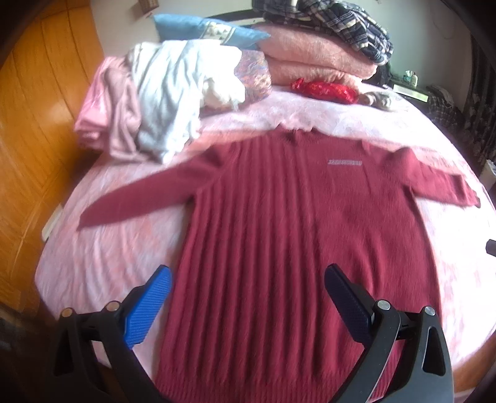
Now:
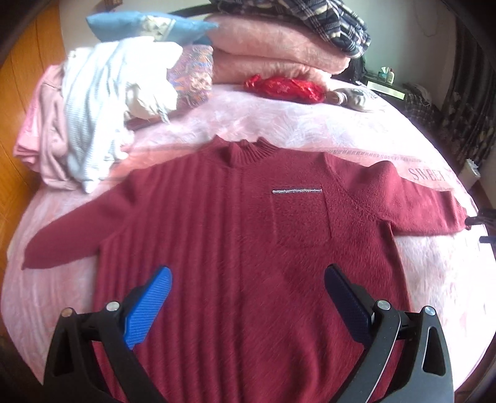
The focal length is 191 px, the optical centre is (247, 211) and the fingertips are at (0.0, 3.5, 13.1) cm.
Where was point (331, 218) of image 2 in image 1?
[370, 181]
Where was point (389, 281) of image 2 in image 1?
[413, 223]
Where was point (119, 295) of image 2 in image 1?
[211, 233]
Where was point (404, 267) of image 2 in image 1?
[423, 217]
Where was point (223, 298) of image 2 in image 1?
[303, 225]
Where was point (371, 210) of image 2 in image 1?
[397, 177]
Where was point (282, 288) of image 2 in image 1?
[342, 219]
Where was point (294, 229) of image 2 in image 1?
[346, 185]
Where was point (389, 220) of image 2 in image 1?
[410, 185]
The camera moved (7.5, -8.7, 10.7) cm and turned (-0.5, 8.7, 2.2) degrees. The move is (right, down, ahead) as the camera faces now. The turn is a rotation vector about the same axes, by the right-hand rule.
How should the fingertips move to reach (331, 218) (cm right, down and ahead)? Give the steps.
In image 1: (370, 181)
Lens distortion: too large to triangulate
Depth ≈ 26.7 cm
Right of the camera ≈ 12.6 cm
Down from the camera ≈ 1.2 cm
From the fingertips = (right, down, depth) - fingertips = (12.6, 1.2, 26.7) - (0.0, 3.5, 13.1) = (12.6, -2.3, 13.6) cm
Would the fingertips close on that exact spot? no
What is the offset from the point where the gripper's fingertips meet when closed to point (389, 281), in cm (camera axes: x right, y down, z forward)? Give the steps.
In image 1: (413, 223)
Lens distortion: too large to triangulate
Depth ≈ 20.0 cm
Right of the camera ≈ 20.0 cm
Down from the camera ≈ 9.9 cm
From the fingertips = (right, down, depth) - fingertips = (20.0, 9.9, 20.0) - (0.0, 3.5, 13.1) = (20.0, 6.4, 6.9) cm
Would the fingertips close on that exact spot? no
